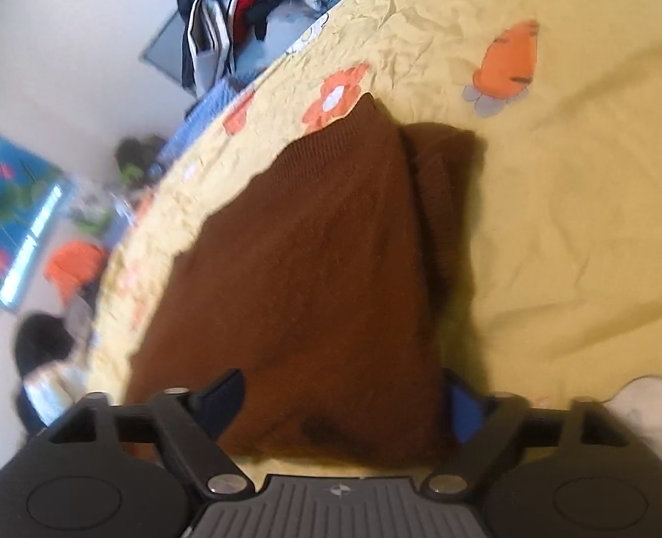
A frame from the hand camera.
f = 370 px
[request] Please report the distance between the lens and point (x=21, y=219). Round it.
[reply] 1.90m
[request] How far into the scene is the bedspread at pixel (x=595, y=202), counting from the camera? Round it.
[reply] 0.13m
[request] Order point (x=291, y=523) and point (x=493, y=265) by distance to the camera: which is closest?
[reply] Point (x=291, y=523)
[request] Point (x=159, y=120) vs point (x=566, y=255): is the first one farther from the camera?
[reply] Yes
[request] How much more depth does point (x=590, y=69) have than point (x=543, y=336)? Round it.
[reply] 0.02m
